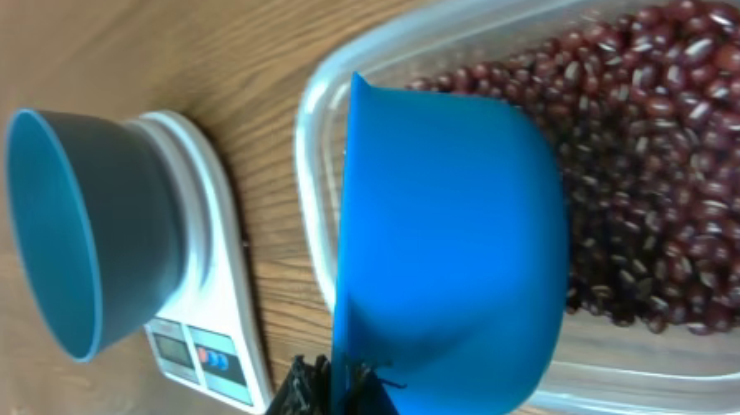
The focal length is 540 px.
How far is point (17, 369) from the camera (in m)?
0.96
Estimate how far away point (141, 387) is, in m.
0.55
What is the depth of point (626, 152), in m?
0.16
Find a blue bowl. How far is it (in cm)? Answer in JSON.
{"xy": [91, 202], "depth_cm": 29.3}
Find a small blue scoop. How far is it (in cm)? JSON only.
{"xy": [414, 298], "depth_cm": 9.9}
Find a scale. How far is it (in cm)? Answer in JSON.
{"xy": [202, 329], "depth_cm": 39.5}
